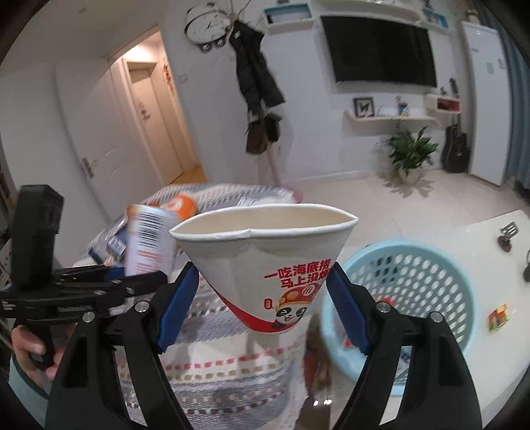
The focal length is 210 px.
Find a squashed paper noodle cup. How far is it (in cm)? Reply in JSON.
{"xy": [267, 259], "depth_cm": 8.8}
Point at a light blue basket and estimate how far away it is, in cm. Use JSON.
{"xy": [422, 281], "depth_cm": 30.5}
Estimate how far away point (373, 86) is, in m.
1.31
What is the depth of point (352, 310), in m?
0.08
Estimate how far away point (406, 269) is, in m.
0.33
